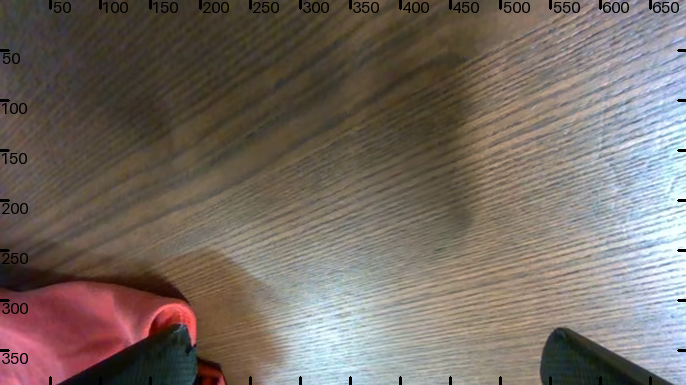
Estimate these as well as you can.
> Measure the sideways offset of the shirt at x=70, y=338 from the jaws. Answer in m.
Left 0.163 metres
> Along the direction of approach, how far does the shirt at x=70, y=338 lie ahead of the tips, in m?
0.082 metres
